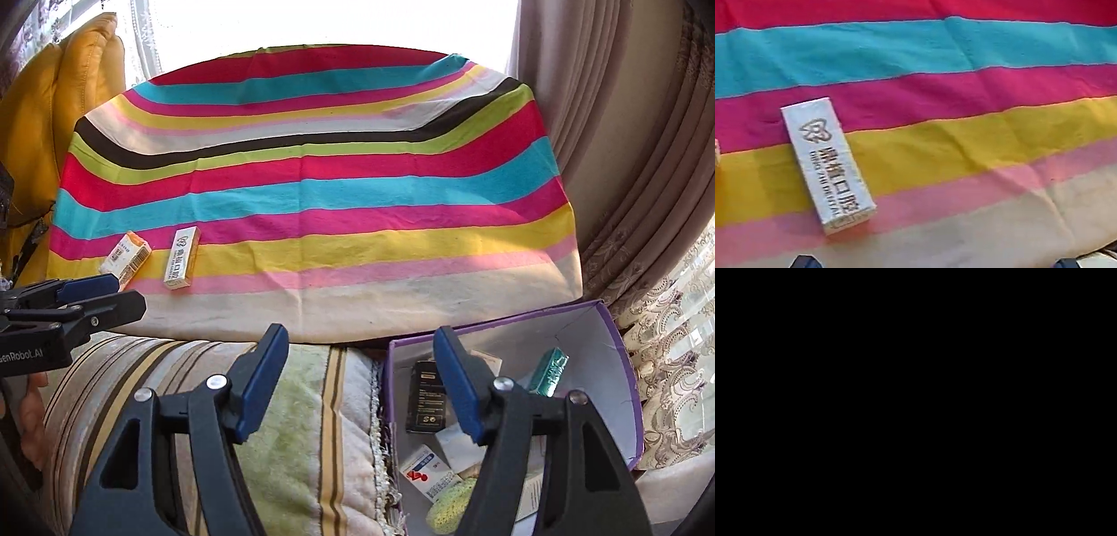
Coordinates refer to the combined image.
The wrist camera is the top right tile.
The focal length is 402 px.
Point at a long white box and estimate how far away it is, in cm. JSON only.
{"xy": [828, 166], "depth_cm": 21.0}
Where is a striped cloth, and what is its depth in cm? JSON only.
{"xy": [877, 0], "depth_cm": 33.0}
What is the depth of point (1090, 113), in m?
0.339
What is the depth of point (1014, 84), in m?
0.323
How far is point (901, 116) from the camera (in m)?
0.266
